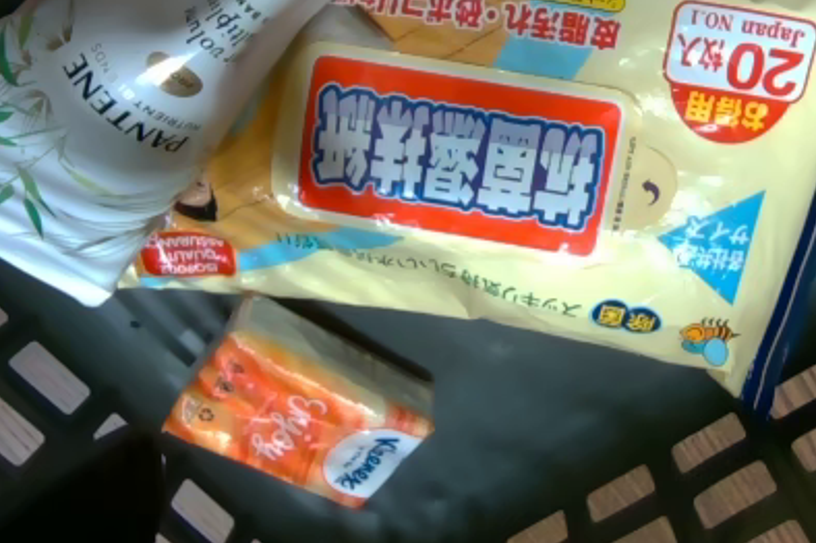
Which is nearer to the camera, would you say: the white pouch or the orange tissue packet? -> The white pouch.
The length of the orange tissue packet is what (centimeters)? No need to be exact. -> Roughly 7 centimetres.
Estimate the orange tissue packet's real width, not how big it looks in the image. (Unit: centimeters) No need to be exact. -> Roughly 5 centimetres.
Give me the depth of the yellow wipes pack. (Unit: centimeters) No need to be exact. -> Roughly 18 centimetres.
